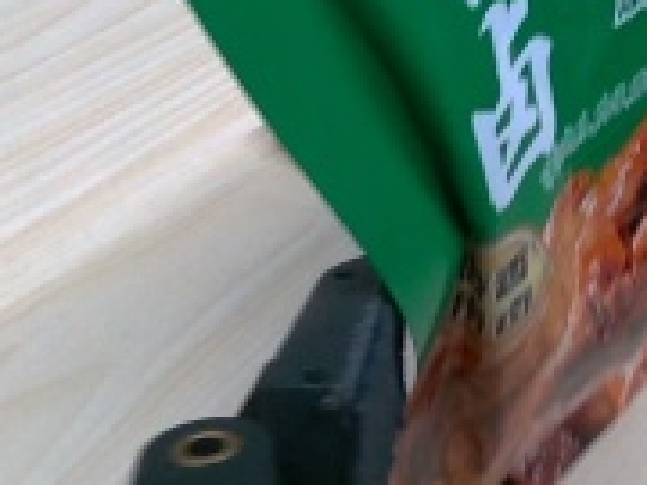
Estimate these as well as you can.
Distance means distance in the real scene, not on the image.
Q1. Measure the straight-line distance from pixel (379, 206) to pixel (34, 339).
A1. roughly 5.9 inches

Q2. I'd like the distance from the camera to the bag located at (573, 105).
A2. Close to 4.6 inches.

